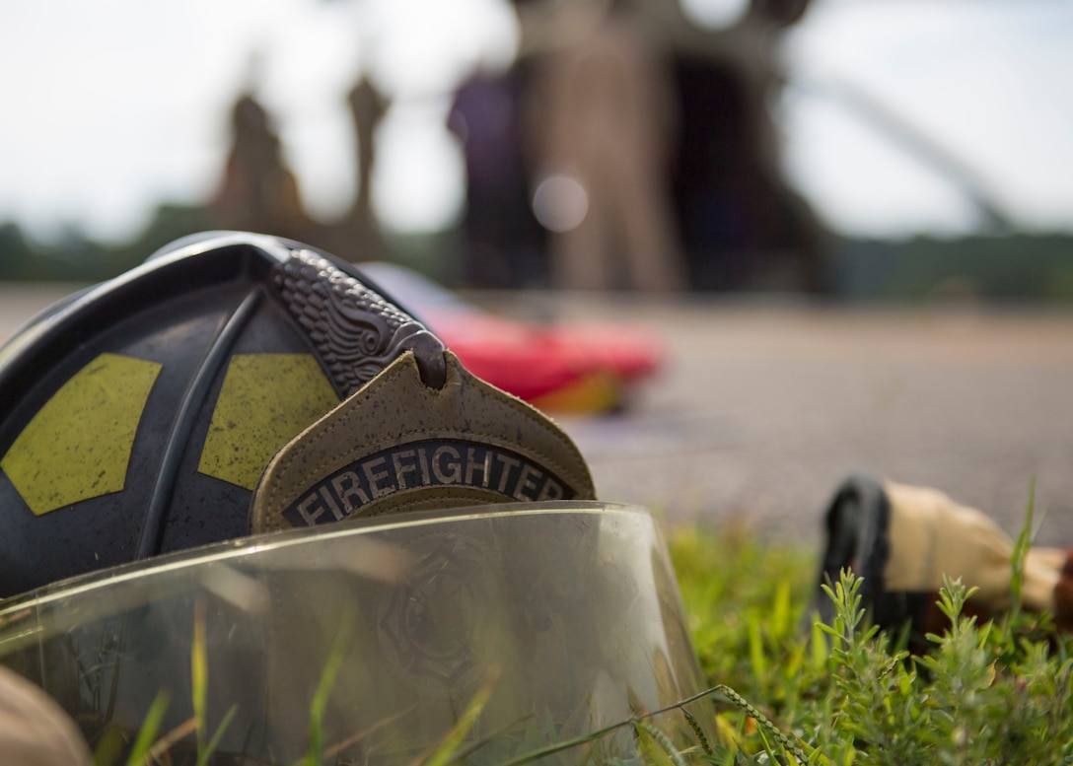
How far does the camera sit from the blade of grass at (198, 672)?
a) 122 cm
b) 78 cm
b)
